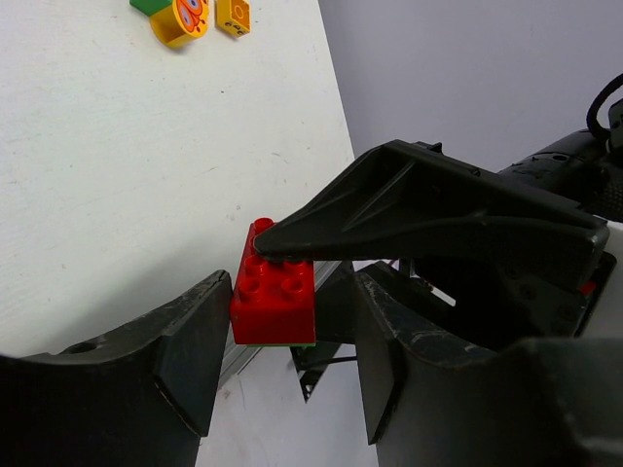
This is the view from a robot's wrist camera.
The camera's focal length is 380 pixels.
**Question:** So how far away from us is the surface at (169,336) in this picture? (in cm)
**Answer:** 8.3

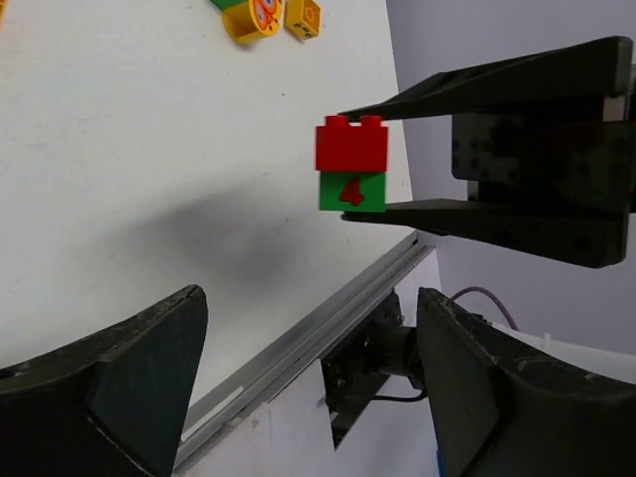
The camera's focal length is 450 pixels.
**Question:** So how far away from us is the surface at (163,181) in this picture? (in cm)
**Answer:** 33.3

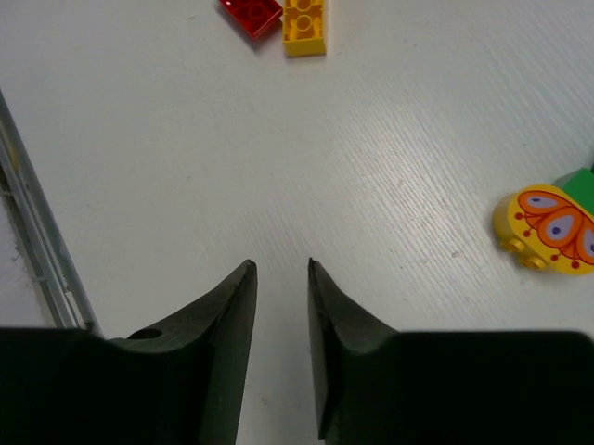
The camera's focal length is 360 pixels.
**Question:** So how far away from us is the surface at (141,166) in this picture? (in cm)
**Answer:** 31.9

